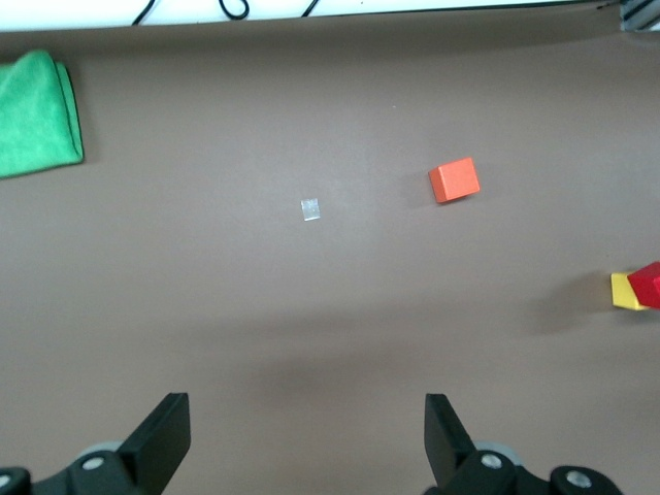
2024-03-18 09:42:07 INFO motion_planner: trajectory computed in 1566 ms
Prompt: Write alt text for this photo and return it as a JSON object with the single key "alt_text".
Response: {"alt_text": "Two black gripper fingers above a plain grey-brown surface with a folded green cloth and a few colored blocks."}

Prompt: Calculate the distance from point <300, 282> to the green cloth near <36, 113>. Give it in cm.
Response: 43.9

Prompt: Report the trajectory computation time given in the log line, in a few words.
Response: 1566 ms

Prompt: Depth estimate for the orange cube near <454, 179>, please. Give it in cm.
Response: 55.5

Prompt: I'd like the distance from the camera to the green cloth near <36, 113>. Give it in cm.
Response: 55.5

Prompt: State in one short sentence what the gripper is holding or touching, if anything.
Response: The gripper isn't holding anything; its two fingers are apart with nothing between them.

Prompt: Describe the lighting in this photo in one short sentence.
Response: The lighting is soft and fairly even, with faint shadows on the surface and a bright strip along the top edge.

